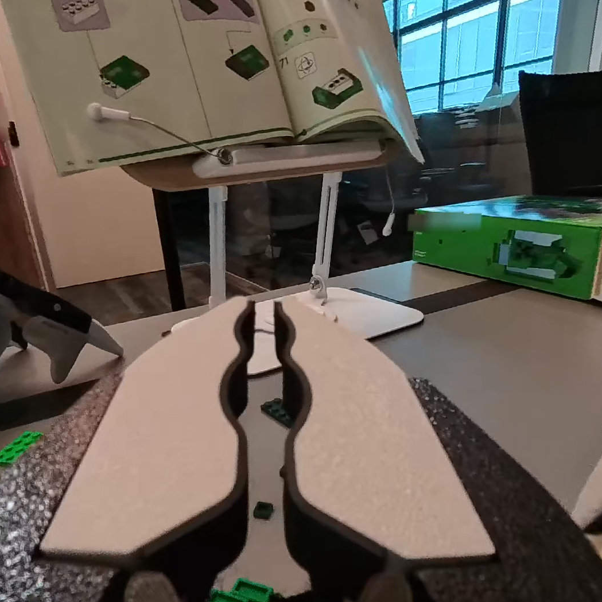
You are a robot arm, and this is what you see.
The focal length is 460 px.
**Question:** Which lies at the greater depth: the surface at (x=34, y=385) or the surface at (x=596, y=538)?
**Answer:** The surface at (x=34, y=385)

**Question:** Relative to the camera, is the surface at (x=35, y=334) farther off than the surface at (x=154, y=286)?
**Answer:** Nope

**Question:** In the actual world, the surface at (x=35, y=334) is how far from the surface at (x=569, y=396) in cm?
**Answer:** 39.0 centimeters

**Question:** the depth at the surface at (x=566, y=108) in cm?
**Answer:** 149.1 centimeters

